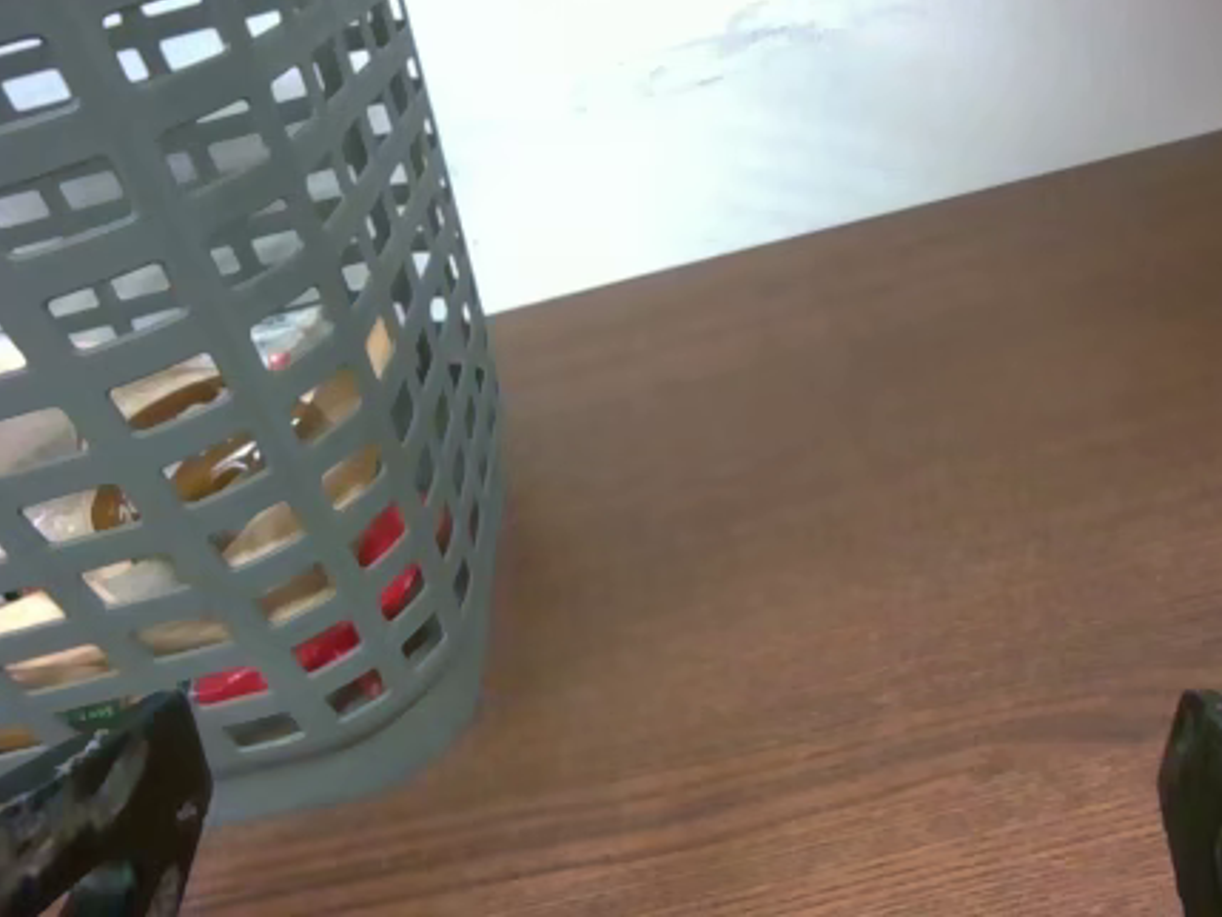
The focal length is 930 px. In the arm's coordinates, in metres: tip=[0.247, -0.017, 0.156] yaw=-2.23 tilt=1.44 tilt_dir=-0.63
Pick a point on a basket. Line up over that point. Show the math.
Basket: at (146, 479)
Going straight down, the gripper lands: below the picture
Offset right in the picture ≈ -0.143 m
Offset up in the picture ≈ 0.118 m
Picture right, in the arm's axes = (cos(yaw), sin(yaw)) = (cos(-2.23), sin(-2.23)) = (-0.612, -0.790)
Picture up, in the arm's axes = (-sin(yaw), cos(yaw)) = (0.790, -0.612)
Move = offset right × picture right + offset up × picture up = -0.143 × (-0.612, -0.790) + 0.118 × (0.790, -0.612) = (0.181, 0.041) m
Target = tip + move = (0.247, -0.017) + (0.181, 0.041) = (0.428, 0.024) m
Length of the move = √(0.181² + 0.041²) = 0.186 m
Lined up to begin with (within 0.02 m)? 0.186 ≥ 0.02, so no
